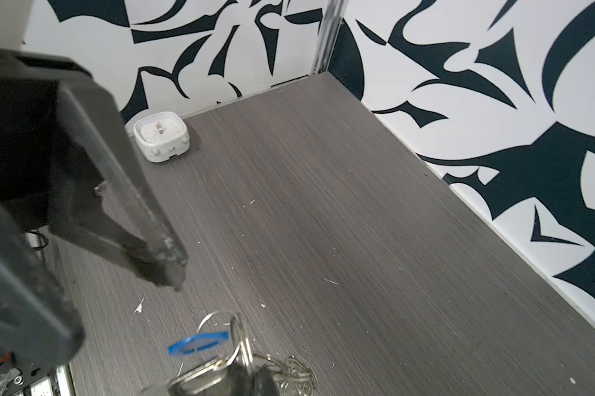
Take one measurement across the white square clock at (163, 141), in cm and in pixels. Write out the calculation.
Physical size ≈ 9.4 cm
Endpoints: (152, 114), (171, 157)
Apparent size = √((171 − 152)² + (157 − 114)²) = 47 px
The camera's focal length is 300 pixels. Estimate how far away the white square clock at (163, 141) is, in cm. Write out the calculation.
Distance from the camera = focal length × physical size ÷ apparent size = 300 × 9.4 ÷ 47 = 60.0 cm
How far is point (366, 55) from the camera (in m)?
0.701
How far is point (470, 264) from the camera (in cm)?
51.7
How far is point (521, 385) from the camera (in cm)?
42.0
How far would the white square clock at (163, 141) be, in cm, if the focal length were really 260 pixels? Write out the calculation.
Distance from the camera = focal length × physical size ÷ apparent size = 260 × 9.4 ÷ 47 = 52.0 cm
